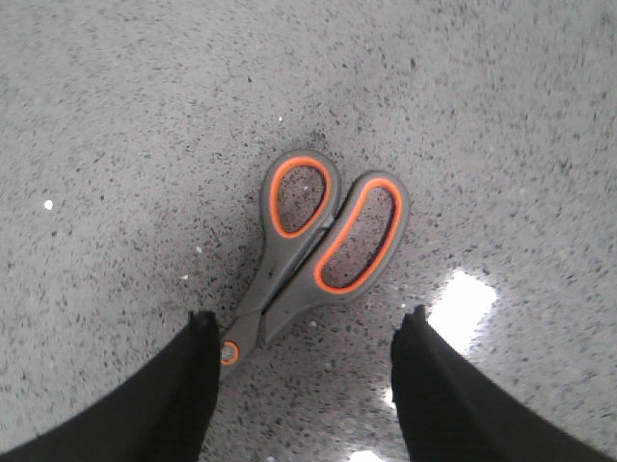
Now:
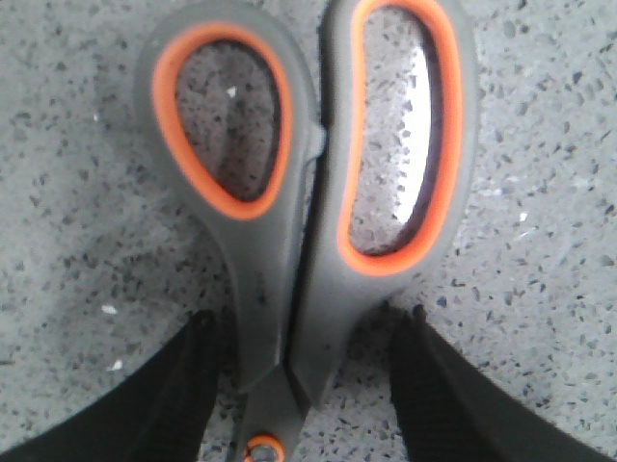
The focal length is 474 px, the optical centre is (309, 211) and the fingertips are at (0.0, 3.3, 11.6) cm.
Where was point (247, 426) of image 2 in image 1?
[228, 334]
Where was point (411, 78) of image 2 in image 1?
[381, 220]
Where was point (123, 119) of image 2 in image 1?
[256, 176]
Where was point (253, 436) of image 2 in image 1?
[228, 340]
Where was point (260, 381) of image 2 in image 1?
[248, 313]
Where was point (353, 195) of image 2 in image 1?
[332, 252]
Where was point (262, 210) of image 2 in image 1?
[292, 237]
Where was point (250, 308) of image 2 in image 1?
[263, 275]
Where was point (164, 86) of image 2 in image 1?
[281, 171]
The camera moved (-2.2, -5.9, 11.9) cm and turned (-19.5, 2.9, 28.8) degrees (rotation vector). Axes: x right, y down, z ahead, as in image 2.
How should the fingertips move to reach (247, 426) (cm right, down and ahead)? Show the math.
In image 1: (228, 334)
Lens distortion: small
Without the rotation = (228, 334) rotated by (19.5, -2.9, -28.8) degrees = (236, 205)
Parallax in y = 205 - 426 = -221 px
Pixels from centre = 205 - 211 = -6 px
Depth = (focal length · move down - pixels from centre · move ahead) / parallax = (474 · (-5.9) - (-6) · 11.9) / (-221) = (-2796.6 - (-71.4)) / (-221) = -2725.2 / (-221) = 12.3 cm
Right of the camera = (x - centre x) · depth / focal length = (247 - 309) · 12.3 / 474 = -1.6 cm
Down from the camera = (y - centre y) · depth / focal length = (426 - 211) · 12.3 / 474 = 5.6 cm
From the fingertips = (right, down, depth) - fingertips = (-1.6, 5.6, 12.3) - (0.0, 3.3, 11.6) = (-1.6, 2.3, 0.7) cm
Would closing now pinch that exact spot? no
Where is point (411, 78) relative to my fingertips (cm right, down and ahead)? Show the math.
In image 1: (381, 220)
Lens distortion: small
Without the rotation = (381, 220) rotated by (19.5, -2.9, -28.8) degrees = (315, 28)
Parallax in x = 315 - 411 = -96 px
Pixels from centre = 315 - 309 = 6 px
Depth = (focal length · move right - pixels from centre · move ahead) / parallax = (474 · (-2.2) - 6 · 11.9) / (-96) = (-1042.8 - 71.4) / (-96) = -1114.2 / (-96) = 11.6 cm
Right of the camera = (x - centre x) · depth / focal length = (411 - 309) · 11.6 / 474 = 2.5 cm
Down from the camera = (y - centre y) · depth / focal length = (78 - 211) · 11.6 / 474 = -3.3 cm
From the fingertips = (right, down, depth) - fingertips = (2.5, -3.3, 11.6) - (0.0, 3.3, 11.6) = (2.5, -6.6, 0.0) cm
Would closing now pinch that exact spot? no
